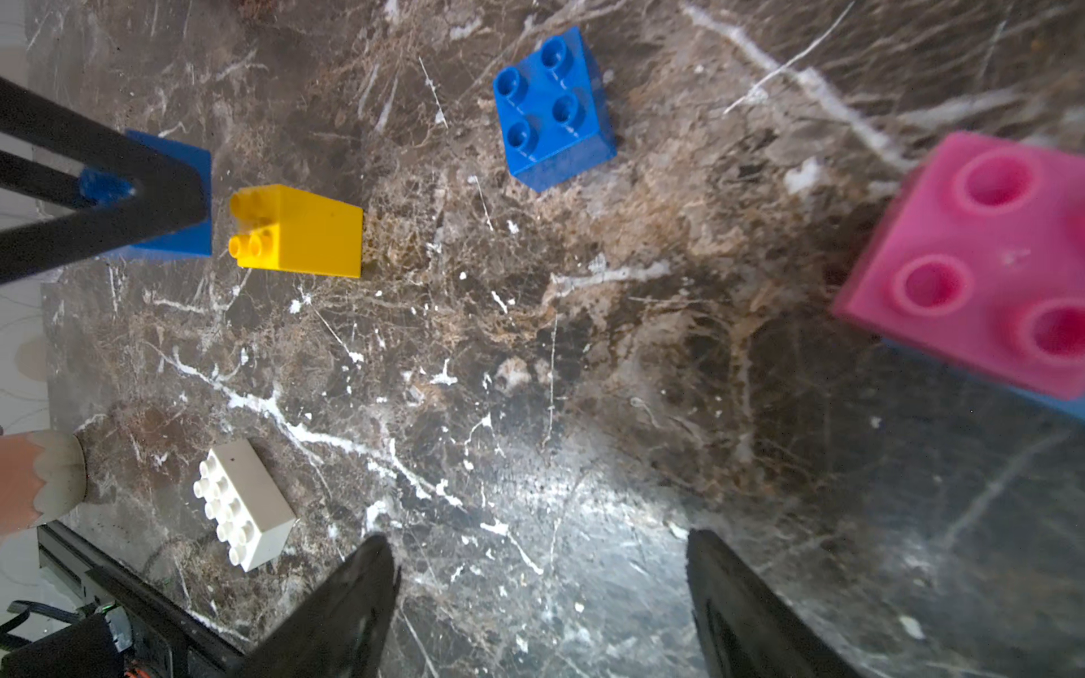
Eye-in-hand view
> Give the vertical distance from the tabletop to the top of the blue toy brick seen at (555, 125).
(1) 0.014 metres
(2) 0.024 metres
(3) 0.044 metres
2
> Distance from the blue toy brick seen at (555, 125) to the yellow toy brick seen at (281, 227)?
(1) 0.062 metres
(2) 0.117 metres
2
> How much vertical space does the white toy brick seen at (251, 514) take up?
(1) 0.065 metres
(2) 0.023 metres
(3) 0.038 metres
2
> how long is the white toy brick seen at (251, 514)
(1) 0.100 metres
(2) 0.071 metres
2
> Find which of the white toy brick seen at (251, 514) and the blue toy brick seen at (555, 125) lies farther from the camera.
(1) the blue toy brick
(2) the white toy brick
2
